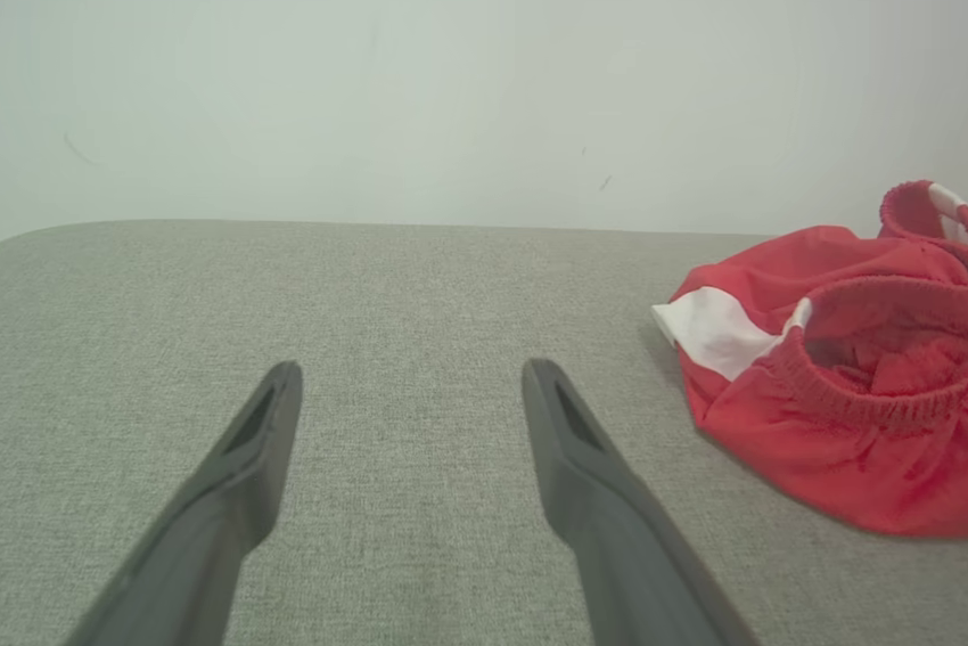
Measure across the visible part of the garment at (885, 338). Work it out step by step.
Physical span: about 14.6 cm
Opposite edges: (841, 228), (965, 535)
Span in the image = sqrt((965 - 841)^2 + (535 - 228)^2) = 331 px
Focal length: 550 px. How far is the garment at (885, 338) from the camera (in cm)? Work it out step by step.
Depth = focal length * physical span / span in the image = 550 * 14.6 / 331 = 24.3 cm
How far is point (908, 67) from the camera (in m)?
0.565
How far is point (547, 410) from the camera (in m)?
0.092
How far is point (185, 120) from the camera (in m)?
0.570
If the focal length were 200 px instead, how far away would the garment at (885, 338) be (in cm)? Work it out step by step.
Depth = focal length * physical span / span in the image = 200 * 14.6 / 331 = 8.8 cm
